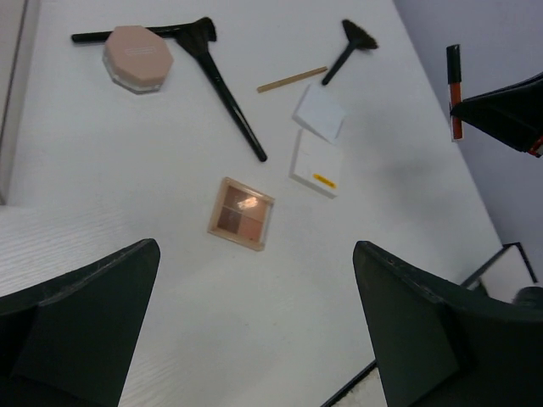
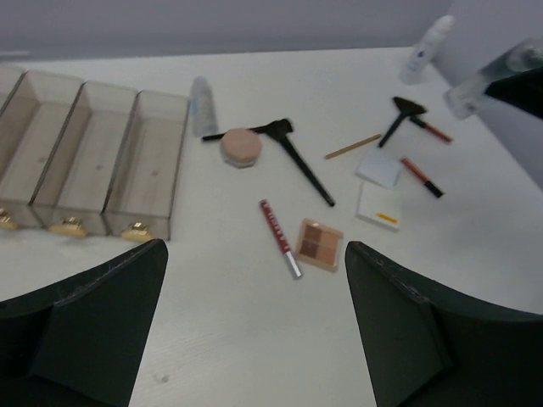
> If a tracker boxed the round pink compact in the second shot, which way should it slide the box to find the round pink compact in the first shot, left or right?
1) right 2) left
2) left
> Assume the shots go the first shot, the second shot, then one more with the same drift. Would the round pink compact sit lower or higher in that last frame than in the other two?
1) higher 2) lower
2) lower
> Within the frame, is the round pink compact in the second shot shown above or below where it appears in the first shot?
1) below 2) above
1) below
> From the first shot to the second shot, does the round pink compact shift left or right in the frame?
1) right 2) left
1) right
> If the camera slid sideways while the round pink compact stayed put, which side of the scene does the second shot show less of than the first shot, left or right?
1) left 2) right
2) right
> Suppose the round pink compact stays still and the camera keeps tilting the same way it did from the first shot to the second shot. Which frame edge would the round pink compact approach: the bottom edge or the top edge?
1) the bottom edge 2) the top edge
1) the bottom edge
